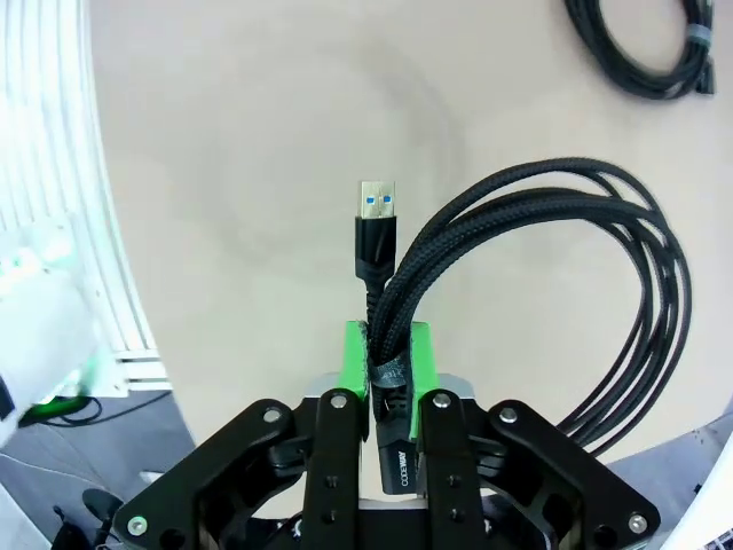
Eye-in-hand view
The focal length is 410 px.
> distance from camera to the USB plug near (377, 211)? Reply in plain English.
The z-distance from the camera to the USB plug near (377, 211) is 13.4 centimetres.
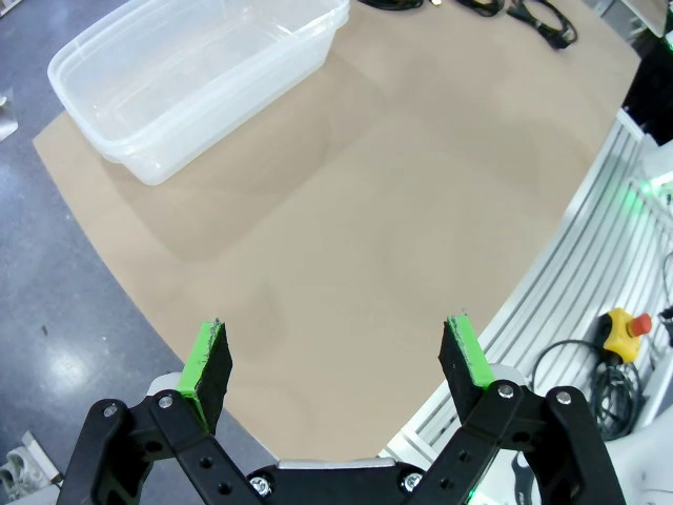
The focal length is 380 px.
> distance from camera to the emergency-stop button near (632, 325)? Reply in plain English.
The z-distance from the camera to the emergency-stop button near (632, 325) is 51.8 centimetres.
